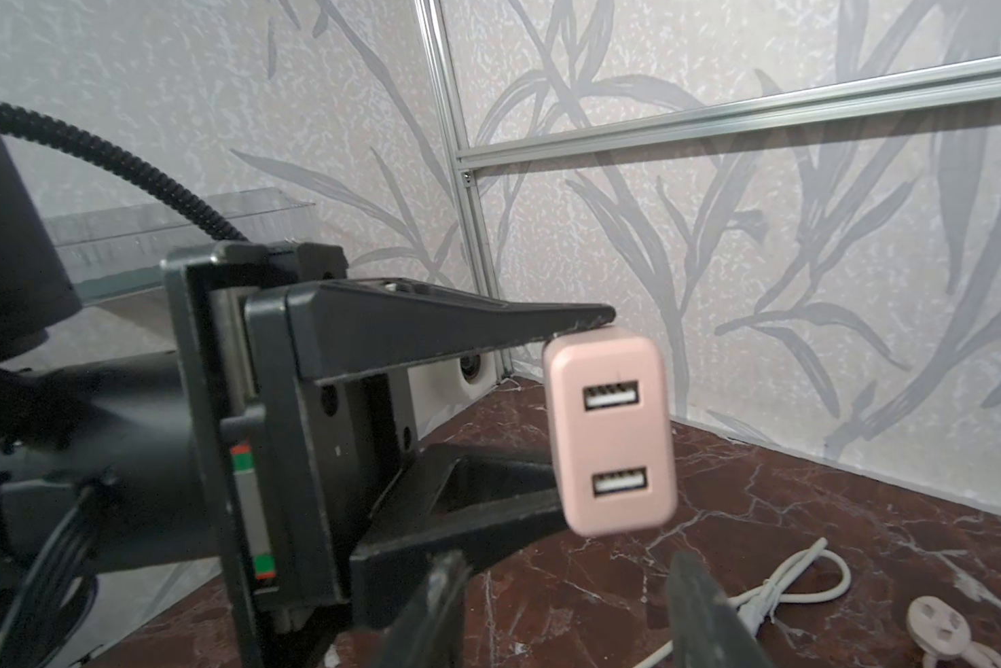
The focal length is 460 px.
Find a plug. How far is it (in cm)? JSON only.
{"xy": [610, 437], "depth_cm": 10.0}
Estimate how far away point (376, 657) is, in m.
0.07
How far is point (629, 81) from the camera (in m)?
0.60
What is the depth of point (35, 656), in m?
0.11
